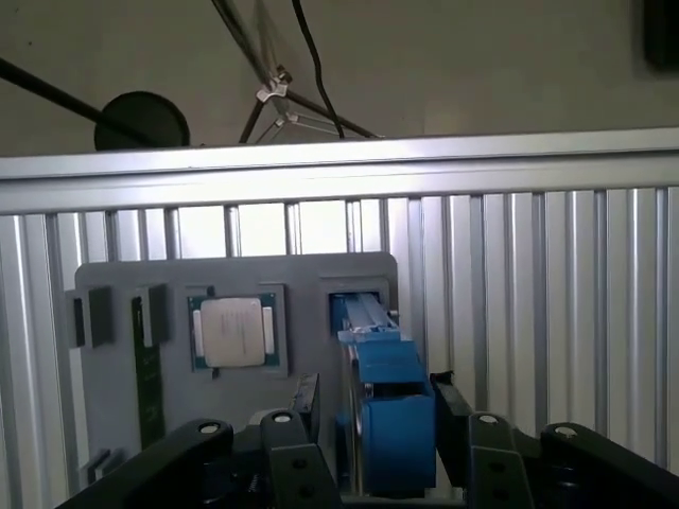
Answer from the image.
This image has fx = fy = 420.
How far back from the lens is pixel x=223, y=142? approx. 106.0 centimetres
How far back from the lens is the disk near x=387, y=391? approx. 12.5 centimetres
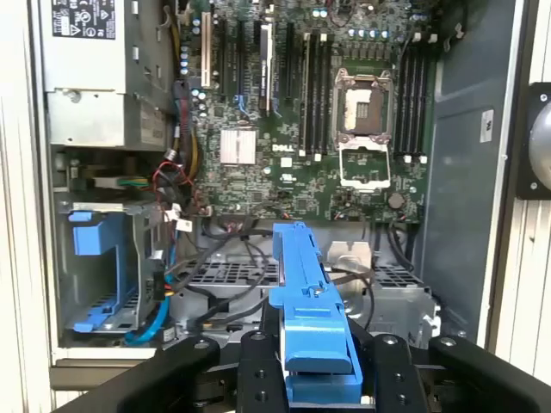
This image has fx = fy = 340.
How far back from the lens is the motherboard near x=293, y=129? approx. 43.9 centimetres
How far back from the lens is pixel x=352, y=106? approx. 43.3 centimetres
